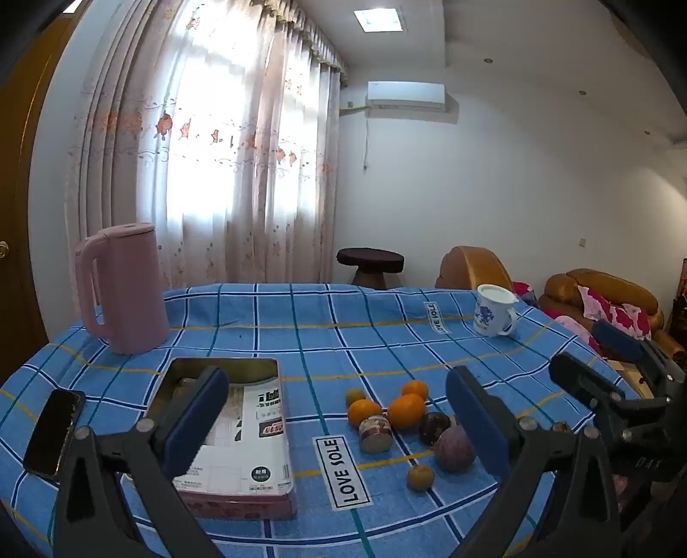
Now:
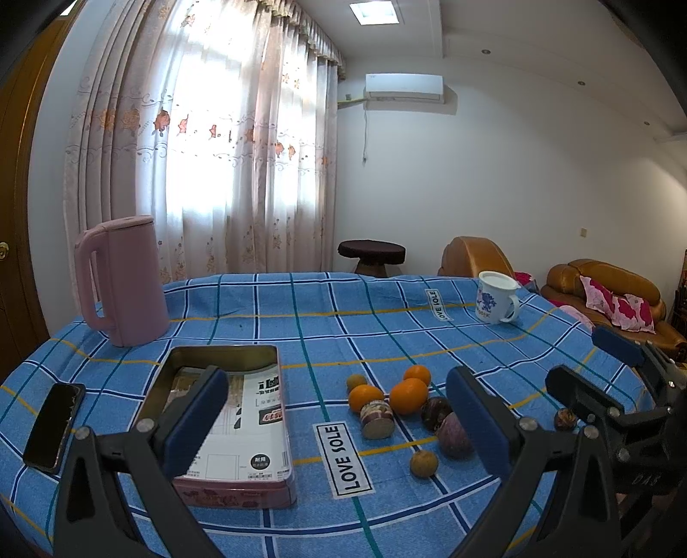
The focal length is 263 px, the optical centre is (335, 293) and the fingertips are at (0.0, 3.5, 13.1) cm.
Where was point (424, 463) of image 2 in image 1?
[420, 476]
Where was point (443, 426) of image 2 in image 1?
[440, 441]
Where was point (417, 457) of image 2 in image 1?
[414, 471]
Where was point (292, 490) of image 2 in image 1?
[293, 502]
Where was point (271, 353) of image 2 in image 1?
[271, 366]
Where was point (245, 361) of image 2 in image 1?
[246, 373]
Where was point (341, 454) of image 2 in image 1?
[339, 467]
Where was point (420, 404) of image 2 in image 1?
[418, 419]
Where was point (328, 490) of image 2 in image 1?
[328, 502]
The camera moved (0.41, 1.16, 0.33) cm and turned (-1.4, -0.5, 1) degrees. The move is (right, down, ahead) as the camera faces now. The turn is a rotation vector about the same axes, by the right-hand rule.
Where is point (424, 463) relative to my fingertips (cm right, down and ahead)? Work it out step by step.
Match in image 1: (420, 476)
Lens distortion: too large to triangulate
Depth ≈ 19.2 cm
Right of the camera ≈ 8.0 cm
Down from the camera ≈ 15.4 cm
From the fingertips = (right, down, depth) - fingertips = (8.0, 15.4, 19.2) - (0.0, 3.5, 13.1) = (8.0, 11.9, 6.1) cm
Between the fingers? no
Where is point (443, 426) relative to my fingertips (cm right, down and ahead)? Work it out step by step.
Match in image 1: (440, 441)
Lens distortion: too large to triangulate
Depth ≈ 21.6 cm
Right of the camera ≈ 10.5 cm
Down from the camera ≈ 12.9 cm
From the fingertips = (right, down, depth) - fingertips = (10.5, 12.9, 21.6) - (0.0, 3.5, 13.1) = (10.5, 9.4, 8.5) cm
Between the fingers? no
